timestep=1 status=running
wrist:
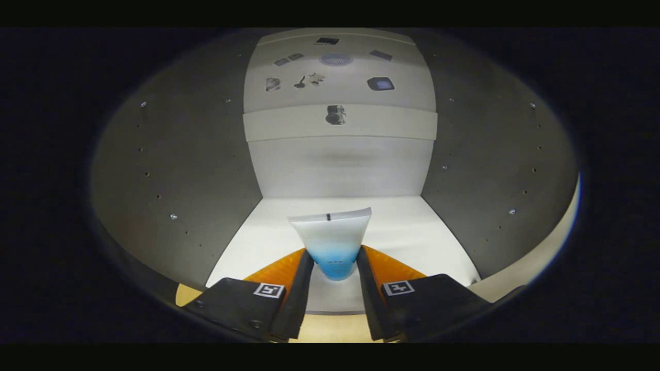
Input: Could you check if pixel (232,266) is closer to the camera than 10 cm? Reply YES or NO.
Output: NO
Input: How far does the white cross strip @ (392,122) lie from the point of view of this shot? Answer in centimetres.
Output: 27.1
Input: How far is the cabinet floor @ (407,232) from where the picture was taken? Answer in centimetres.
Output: 24.4
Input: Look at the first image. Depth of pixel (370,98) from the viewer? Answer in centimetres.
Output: 25.2
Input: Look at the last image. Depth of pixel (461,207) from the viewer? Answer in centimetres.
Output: 20.7
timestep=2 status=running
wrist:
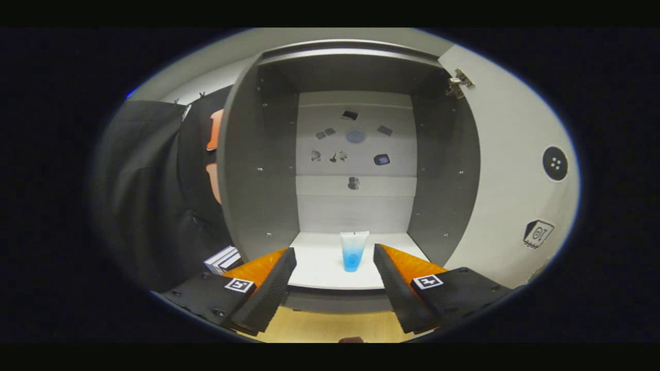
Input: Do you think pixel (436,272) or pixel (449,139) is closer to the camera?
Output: pixel (436,272)
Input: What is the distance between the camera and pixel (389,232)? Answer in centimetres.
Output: 54.8
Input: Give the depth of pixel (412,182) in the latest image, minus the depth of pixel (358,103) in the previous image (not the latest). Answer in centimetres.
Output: 23.8
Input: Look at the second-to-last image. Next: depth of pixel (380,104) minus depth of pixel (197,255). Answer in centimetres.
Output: 10.5
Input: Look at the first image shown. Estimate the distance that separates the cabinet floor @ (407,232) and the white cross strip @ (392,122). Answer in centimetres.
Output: 21.9
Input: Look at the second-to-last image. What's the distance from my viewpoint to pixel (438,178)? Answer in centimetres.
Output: 27.8
